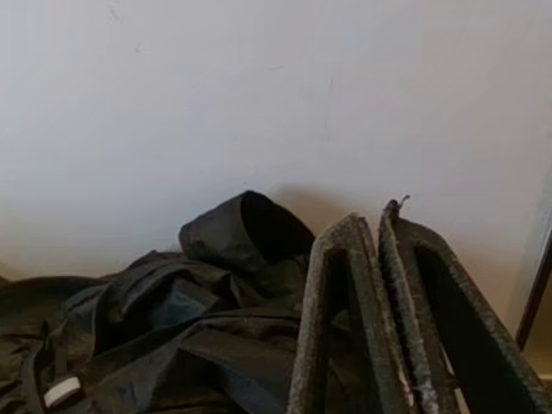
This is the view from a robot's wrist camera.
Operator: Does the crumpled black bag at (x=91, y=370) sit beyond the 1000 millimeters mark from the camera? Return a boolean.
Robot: false
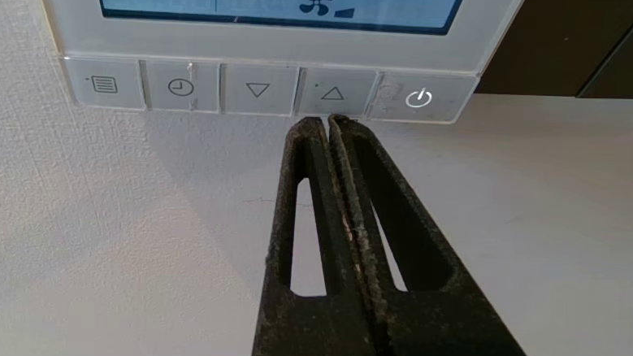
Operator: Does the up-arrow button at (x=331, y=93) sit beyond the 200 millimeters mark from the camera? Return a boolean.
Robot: false
